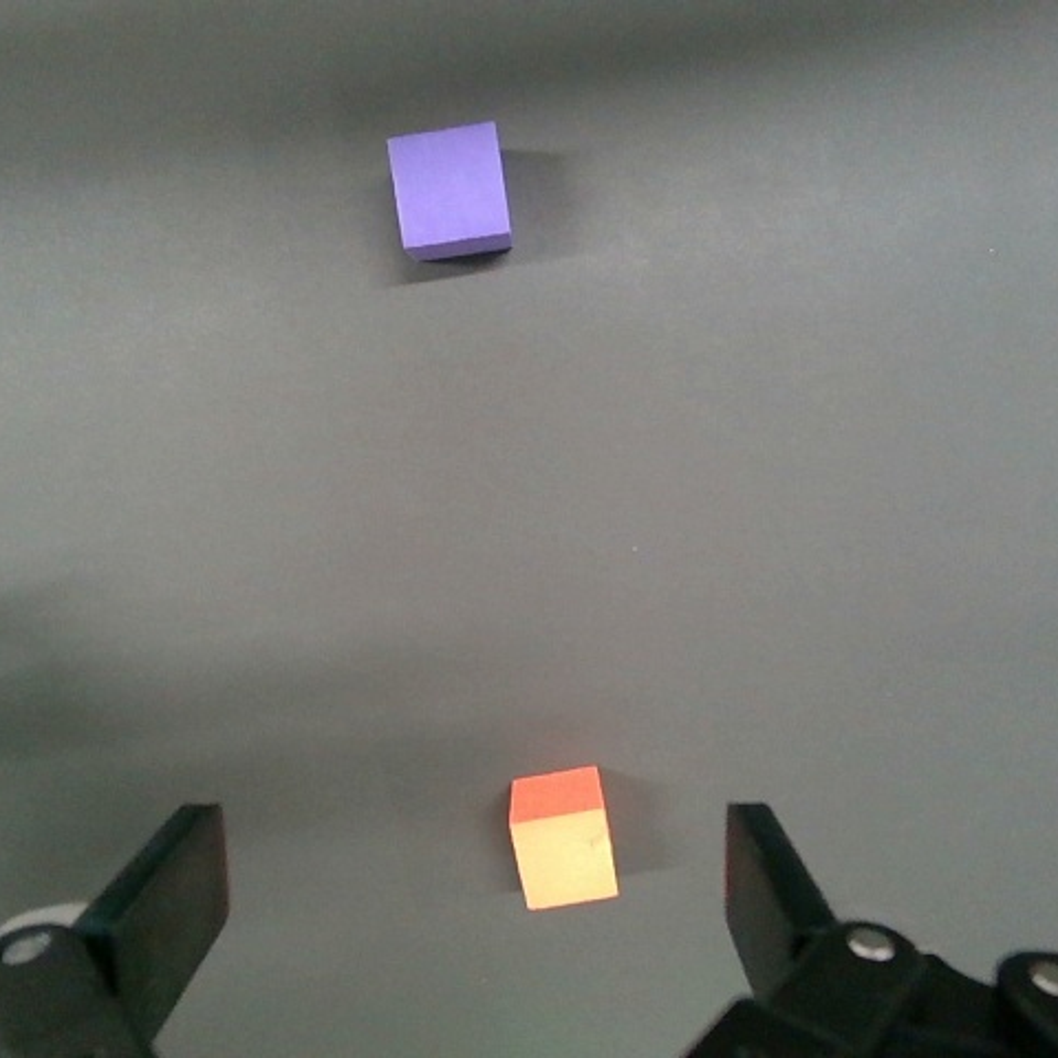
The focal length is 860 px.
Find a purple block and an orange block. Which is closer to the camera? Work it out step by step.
Purple block: at (450, 188), depth ≈ 47.4 cm
Orange block: at (560, 838), depth ≈ 53.7 cm
Depths: 47.4 < 53.7
Answer: purple block
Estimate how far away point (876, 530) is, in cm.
55.5
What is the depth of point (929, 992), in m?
0.10
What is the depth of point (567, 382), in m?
0.54
